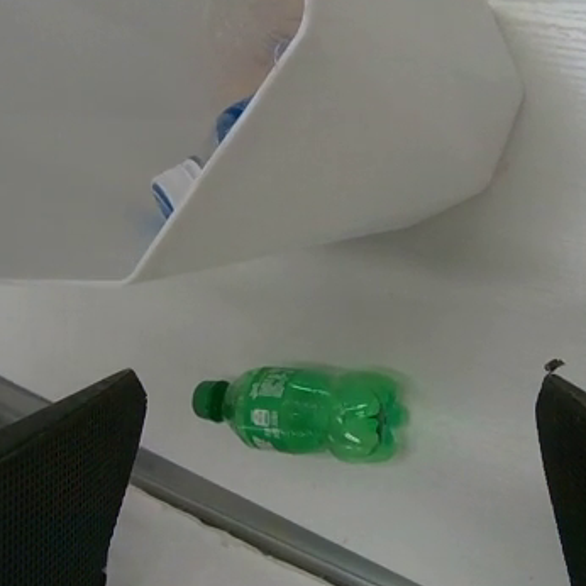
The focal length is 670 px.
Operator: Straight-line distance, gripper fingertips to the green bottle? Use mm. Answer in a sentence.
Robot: The distance from the fingertips to the green bottle is 301 mm.
